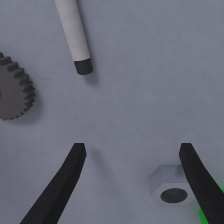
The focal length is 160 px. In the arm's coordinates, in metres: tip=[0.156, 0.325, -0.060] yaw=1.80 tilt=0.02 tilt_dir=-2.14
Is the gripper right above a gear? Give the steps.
Gear: at (6, 81)
Spot straight below the gripper: (132, 136)
Error right in the image ≈ -0.078 m
Error up in the image ≈ 0.052 m
Image right, in the arm's axes = (cos(yaw), sin(yaw)) = (cos(1.80), sin(1.80)) = (-0.227, 0.974)
Image up, in the arm's axes = (-sin(yaw), cos(yaw)) = (-0.974, -0.227)
Move = error right · image right + error up · image up = -0.078 · (-0.227, 0.974) + 0.052 · (-0.974, -0.227) = (-0.033, -0.088) m
Goal = tip + move = (0.156, 0.325) + (-0.033, -0.088) = (0.123, 0.237) m
Length of the move = √((-0.033)² + (-0.088)²) = 0.094 m
Lined up (within 0.02 m)? 0.094 ≥ 0.02, so no
